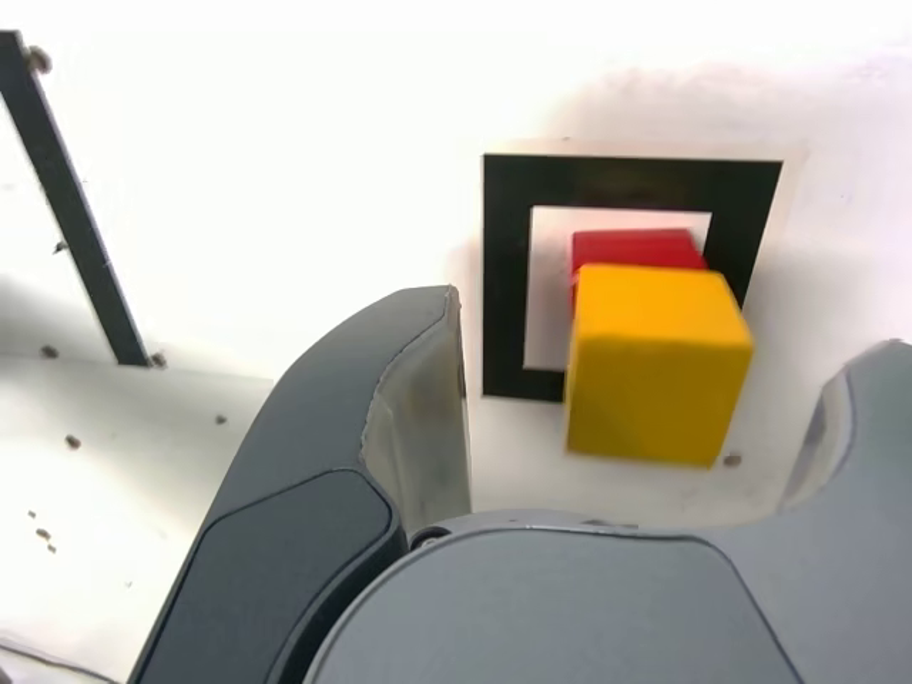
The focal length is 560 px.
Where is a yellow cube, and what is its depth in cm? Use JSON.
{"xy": [654, 362], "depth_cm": 13.6}
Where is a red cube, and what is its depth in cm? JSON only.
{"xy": [637, 248], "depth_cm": 18.7}
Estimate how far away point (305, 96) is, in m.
0.195
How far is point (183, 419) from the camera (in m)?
0.297
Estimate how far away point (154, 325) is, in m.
0.265
